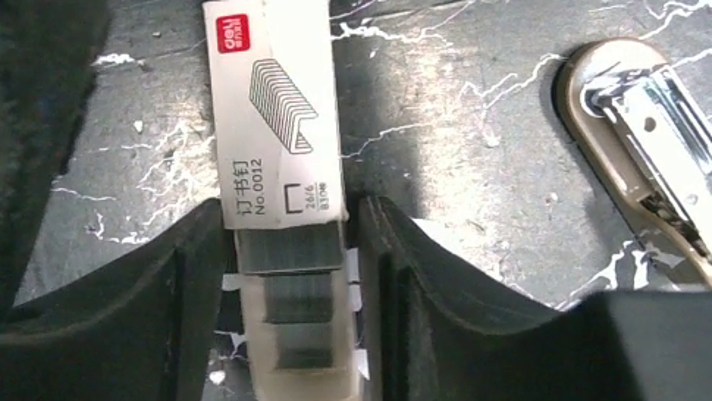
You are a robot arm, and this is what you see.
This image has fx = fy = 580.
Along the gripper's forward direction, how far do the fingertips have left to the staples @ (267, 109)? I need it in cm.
I'd say 0.8 centimeters.
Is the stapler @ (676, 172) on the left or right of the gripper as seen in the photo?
The stapler @ (676, 172)? right.
